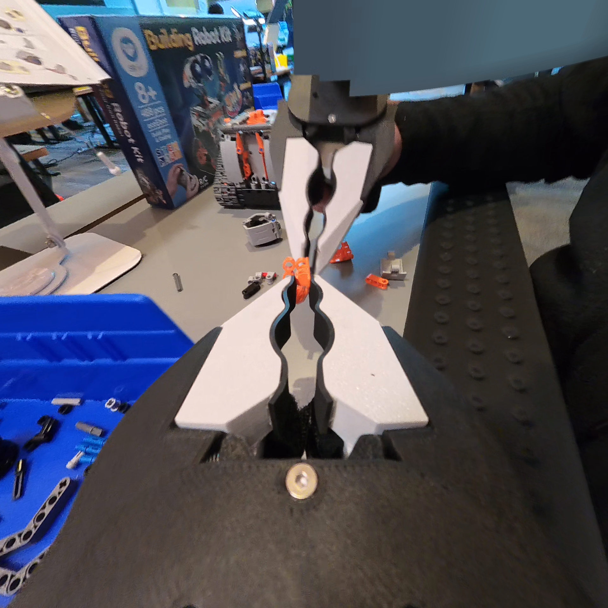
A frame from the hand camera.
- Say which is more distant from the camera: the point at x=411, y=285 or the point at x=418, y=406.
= point at x=411, y=285
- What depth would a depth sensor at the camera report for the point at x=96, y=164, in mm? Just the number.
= 3259
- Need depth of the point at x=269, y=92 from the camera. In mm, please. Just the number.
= 726
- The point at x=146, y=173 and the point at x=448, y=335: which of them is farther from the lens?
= point at x=146, y=173
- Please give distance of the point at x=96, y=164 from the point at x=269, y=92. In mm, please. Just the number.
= 3784
